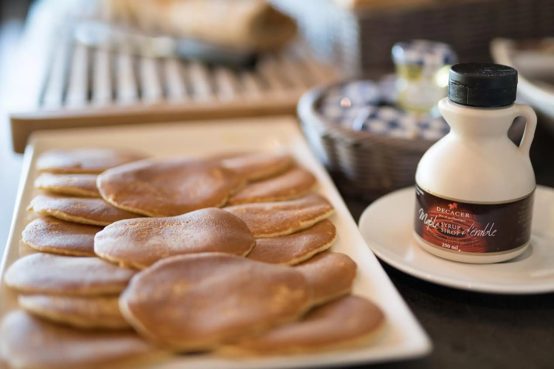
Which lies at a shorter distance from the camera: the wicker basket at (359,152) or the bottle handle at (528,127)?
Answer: the bottle handle
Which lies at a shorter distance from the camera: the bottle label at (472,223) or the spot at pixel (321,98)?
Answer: the bottle label at (472,223)
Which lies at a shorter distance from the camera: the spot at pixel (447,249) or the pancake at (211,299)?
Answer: the pancake at (211,299)
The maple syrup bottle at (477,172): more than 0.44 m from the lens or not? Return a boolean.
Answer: true
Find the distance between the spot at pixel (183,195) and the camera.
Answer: 0.623 m
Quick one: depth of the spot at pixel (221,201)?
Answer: 0.618 m
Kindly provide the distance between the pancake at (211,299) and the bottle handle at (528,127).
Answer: 0.243 m
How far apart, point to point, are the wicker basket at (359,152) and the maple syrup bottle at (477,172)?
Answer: 0.145 m
